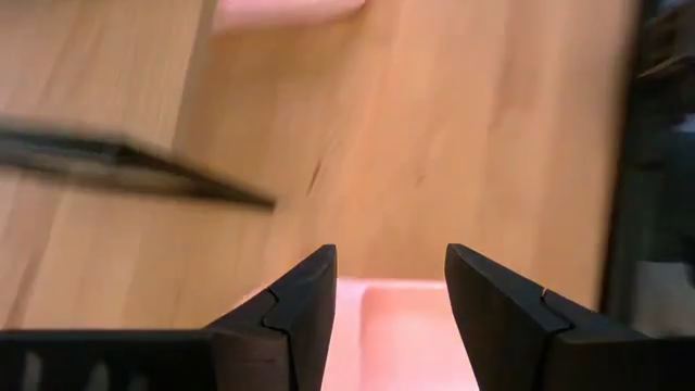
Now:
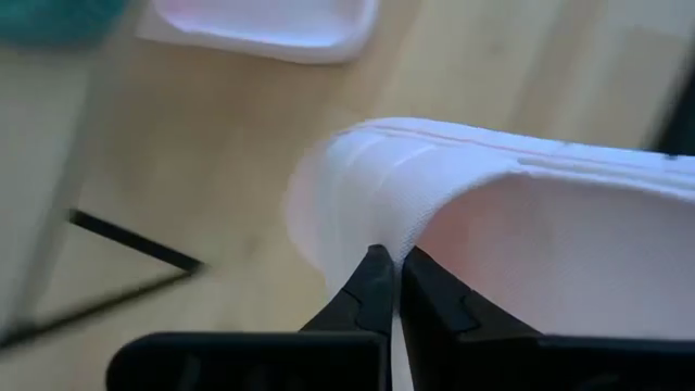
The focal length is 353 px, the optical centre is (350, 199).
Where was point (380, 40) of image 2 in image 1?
out of view
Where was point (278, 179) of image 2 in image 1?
[330, 109]
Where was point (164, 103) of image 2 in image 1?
[221, 73]
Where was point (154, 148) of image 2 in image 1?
[220, 110]
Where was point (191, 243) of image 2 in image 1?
[266, 181]
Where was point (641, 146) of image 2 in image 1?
[631, 7]
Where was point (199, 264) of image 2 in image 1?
[276, 197]
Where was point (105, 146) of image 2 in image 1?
[178, 119]
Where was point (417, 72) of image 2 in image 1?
out of view
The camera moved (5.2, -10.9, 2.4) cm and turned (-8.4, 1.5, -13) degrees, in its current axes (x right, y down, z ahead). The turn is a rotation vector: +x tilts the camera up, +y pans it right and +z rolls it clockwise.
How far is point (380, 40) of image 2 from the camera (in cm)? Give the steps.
In image 1: out of view, so can't triangulate
Depth by eye ≈ 26.1 cm
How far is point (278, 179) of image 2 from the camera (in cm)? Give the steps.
In image 1: (330, 109)
Lens distortion: small
Without the rotation = (330, 109) rotated by (8.4, -1.5, 13) degrees = (347, 48)
Parallax in y = 48 - 179 = -131 px
Pixels from centre = 48 - 199 = -151 px
Depth = (focal length × move down - pixels from centre × move ahead) / parallax = (353 × (-10.9) - (-151) × 2.4) / (-131) = (-3847.7 - (-362.4)) / (-131) = -3485.3 / (-131) = 26.6 cm
